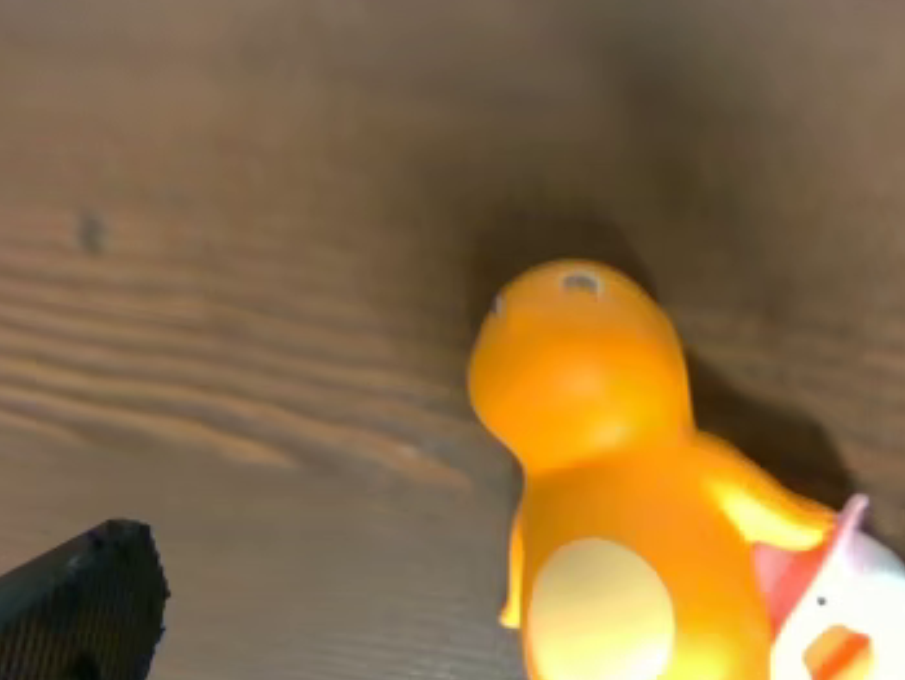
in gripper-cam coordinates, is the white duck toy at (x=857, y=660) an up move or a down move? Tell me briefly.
In the picture, down.
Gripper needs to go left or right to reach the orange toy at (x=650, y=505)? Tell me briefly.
Right.
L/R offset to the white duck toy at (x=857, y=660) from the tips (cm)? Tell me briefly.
Maybe 8.3 cm right.
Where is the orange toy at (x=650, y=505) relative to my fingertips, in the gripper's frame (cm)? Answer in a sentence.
The gripper should go 2.9 cm right, 7.6 cm down and 9.6 cm forward.
